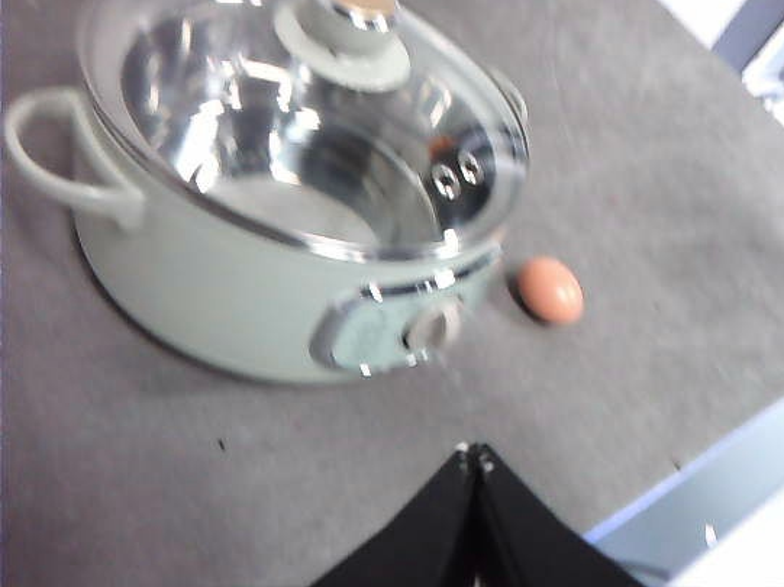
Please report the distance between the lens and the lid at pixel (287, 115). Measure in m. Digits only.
0.444
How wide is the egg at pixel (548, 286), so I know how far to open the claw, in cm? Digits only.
5.2
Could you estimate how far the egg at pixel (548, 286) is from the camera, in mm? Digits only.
520
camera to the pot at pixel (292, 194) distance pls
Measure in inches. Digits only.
18.7
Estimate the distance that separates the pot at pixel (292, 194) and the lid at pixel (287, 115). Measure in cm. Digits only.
5.7
